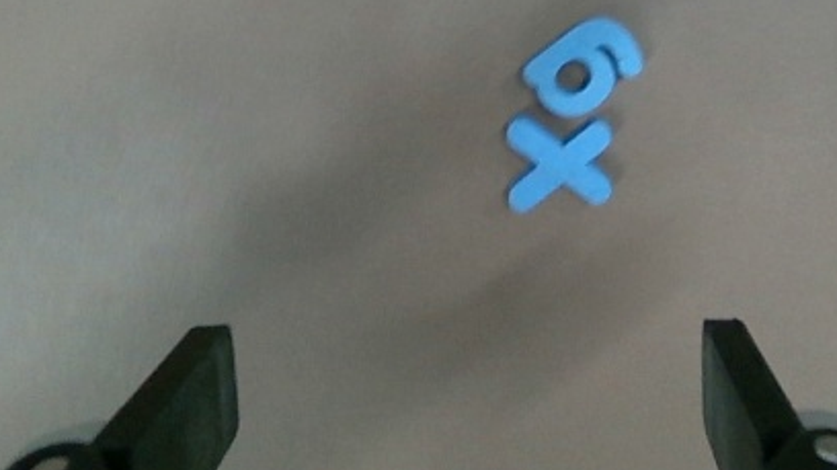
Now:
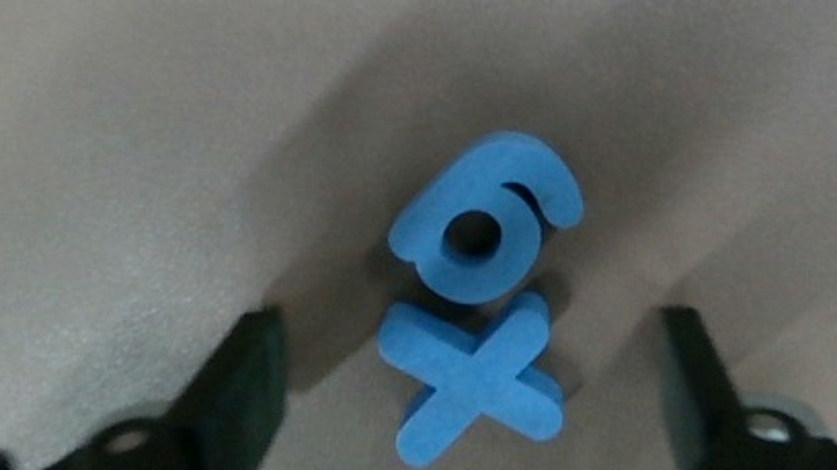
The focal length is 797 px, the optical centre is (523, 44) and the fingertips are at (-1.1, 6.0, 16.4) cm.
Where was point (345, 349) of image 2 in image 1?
[483, 139]
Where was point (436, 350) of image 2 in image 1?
[540, 143]
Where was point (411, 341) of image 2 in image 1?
[525, 136]
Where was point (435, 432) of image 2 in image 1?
[534, 191]
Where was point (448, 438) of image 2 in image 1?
[540, 195]
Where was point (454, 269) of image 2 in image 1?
[560, 94]
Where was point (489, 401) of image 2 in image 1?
[568, 176]
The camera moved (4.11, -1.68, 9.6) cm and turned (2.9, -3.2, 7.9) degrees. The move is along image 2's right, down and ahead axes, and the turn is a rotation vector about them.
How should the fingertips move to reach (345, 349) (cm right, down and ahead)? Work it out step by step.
Same point in image 1: (483, 139)
Lens distortion: small
Corrected for the turn = (483, 139) rotated by (-2.9, 3.2, -7.9) degrees = (544, 182)
Shift in x = 544 - 345 = 199 px
Pixels from centre = 544 - 523 = 21 px
Depth = (focal length * move right - pixels from centre * move ahead) / shift = (797 * 4.11 - 21 * 9.6) / 199 = (3275.67 - 201.6) / 199 = 3074.07 / 199 = 15.4 cm
Right of the camera = (x - centre x) * depth / focal length = (345 - 523) * 15.4 / 797 = -3.4 cm
Down from the camera = (y - centre y) * depth / focal length = (349 - 44) * 15.4 / 797 = 5.9 cm
Offset = (right, down, depth) - fingertips = (-3.4, 5.9, 15.4) - (-1.1, 6.0, 16.4) = (-2.3, -0.1, -1.0) cm
Would closing now pinch that exact spot? maybe
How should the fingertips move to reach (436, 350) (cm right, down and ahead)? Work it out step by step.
Same point in image 1: (540, 143)
Lens distortion: small
Corrected for the turn = (540, 143) rotated by (-2.9, 3.2, -7.9) degrees = (601, 178)
Shift in y = 178 - 350 = -172 px
Pixels from centre = 178 - 44 = 134 px
Depth = (focal length * move down - pixels from centre * move ahead) / shift = (797 * (-1.68) - 134 * 9.6) / (-172) = (-1338.96 - 1286.4) / (-172) = -2625.36 / (-172) = 15.3 cm
Right of the camera = (x - centre x) * depth / focal length = (436 - 523) * 15.3 / 797 = -1.7 cm
Down from the camera = (y - centre y) * depth / focal length = (350 - 44) * 15.3 / 797 = 5.9 cm
Offset = (right, down, depth) - fingertips = (-1.7, 5.9, 15.3) - (-1.1, 6.0, 16.4) = (-0.6, -0.1, -1.1) cm
Would closing now pinch that exact spot? yes
